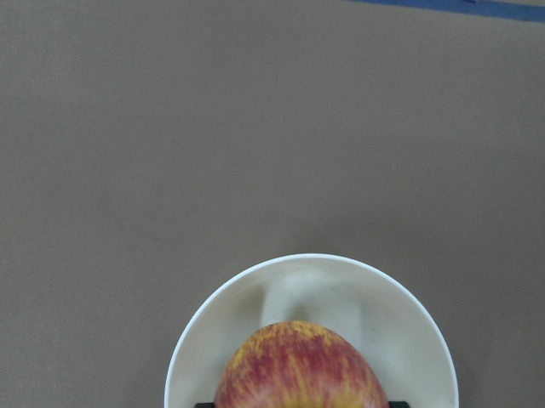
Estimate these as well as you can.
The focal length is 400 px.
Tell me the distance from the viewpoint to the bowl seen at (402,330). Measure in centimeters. About 18.6cm
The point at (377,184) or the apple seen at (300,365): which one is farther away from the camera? The point at (377,184)
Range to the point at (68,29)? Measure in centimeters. About 22.3cm
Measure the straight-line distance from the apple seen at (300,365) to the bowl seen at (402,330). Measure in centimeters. About 7.1cm
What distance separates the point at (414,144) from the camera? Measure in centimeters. About 21.6cm
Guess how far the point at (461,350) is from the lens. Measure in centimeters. About 20.7cm
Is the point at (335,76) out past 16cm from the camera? Yes
